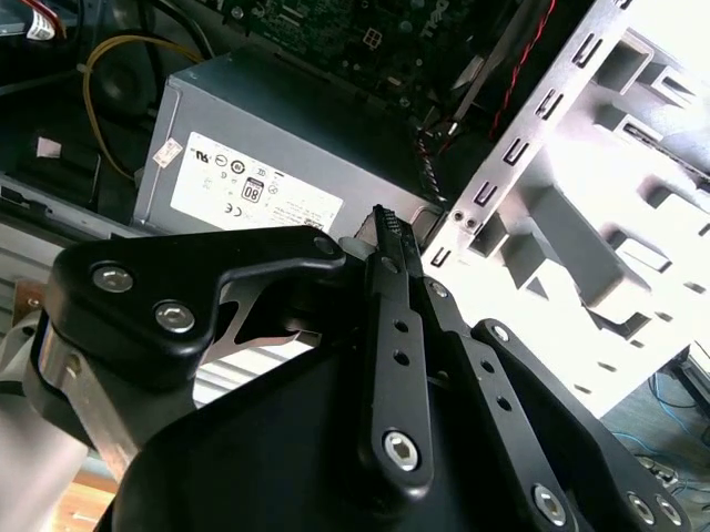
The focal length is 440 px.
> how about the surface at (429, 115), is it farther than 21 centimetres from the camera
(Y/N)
Y
